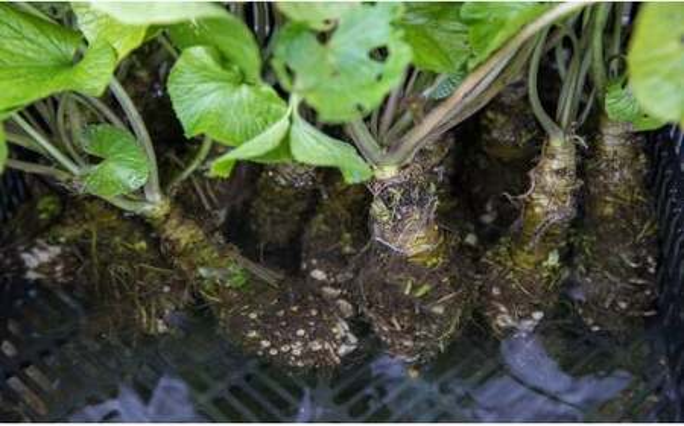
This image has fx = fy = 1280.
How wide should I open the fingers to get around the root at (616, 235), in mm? 58 millimeters
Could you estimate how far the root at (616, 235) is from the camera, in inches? 38.2 inches
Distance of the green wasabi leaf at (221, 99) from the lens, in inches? 29.5 inches
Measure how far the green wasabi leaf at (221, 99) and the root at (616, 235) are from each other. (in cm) 36.4 centimeters
